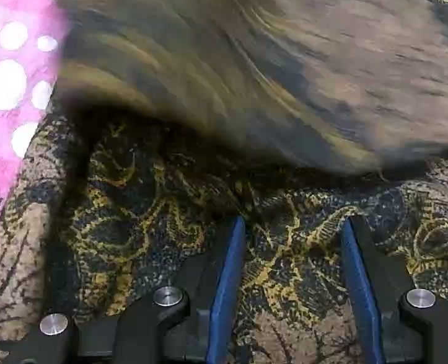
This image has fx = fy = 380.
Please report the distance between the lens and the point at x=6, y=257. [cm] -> It's about 8.4 centimetres away.
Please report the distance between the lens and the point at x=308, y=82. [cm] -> It's about 14.6 centimetres away.
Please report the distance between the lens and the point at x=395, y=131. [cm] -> It's about 14.9 centimetres away.
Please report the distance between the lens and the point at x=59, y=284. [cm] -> It's about 9.1 centimetres away.
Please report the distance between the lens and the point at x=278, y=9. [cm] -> It's about 16.2 centimetres away.
